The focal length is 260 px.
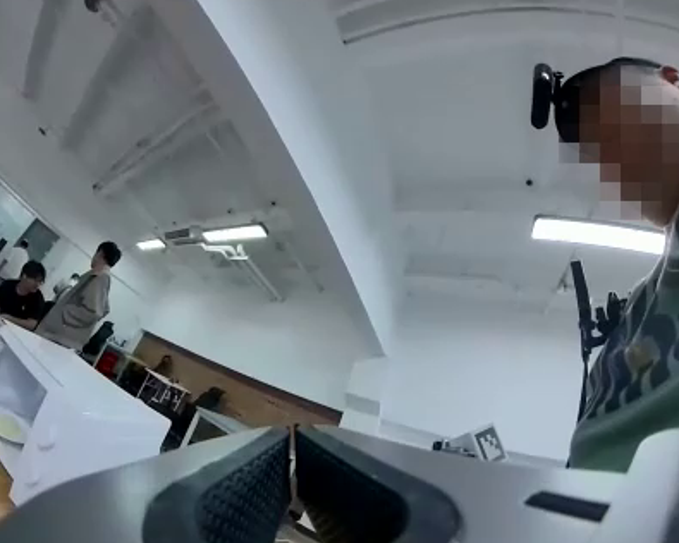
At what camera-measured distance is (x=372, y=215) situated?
2220mm

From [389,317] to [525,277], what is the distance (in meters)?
1.674

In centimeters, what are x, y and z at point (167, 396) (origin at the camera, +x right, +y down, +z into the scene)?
(-264.1, 195.1, 321.3)

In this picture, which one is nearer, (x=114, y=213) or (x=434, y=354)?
(x=434, y=354)

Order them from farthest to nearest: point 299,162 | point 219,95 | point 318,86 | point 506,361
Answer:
1. point 506,361
2. point 318,86
3. point 299,162
4. point 219,95

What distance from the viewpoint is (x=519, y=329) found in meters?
2.789

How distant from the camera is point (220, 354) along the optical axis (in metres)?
3.908

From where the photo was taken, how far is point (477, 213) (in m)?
2.379

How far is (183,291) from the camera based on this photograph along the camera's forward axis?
17.411ft

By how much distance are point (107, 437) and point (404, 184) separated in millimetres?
2851

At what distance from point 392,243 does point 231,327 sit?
3.113 meters

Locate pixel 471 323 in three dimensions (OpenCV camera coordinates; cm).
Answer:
(159.6, 59.5, 301.2)

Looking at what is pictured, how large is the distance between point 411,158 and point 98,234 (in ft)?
21.025

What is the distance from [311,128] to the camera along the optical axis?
4.458 ft

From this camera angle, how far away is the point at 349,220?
181.0 centimetres

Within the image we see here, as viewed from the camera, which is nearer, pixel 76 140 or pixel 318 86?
pixel 318 86

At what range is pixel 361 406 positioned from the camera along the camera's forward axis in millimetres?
2683

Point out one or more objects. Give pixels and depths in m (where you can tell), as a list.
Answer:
- pale plate (4, 421)
- microwave (76, 411): 0.233 m
